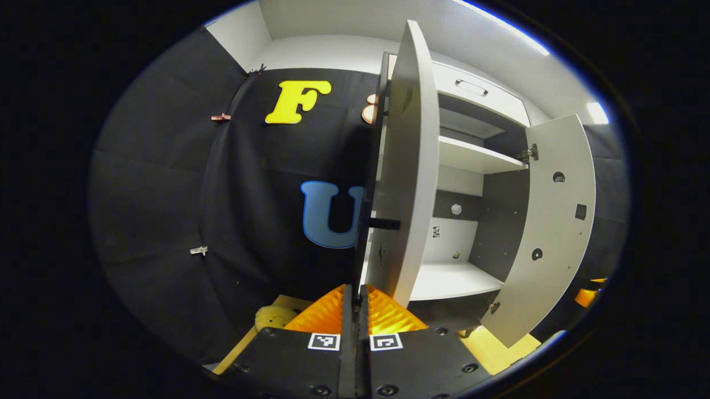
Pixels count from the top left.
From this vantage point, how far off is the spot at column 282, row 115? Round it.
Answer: It's roughly 24 cm from the lens.
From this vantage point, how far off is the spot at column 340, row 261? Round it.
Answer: It's roughly 24 cm from the lens.
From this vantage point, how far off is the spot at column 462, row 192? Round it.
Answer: It's roughly 21 cm from the lens.
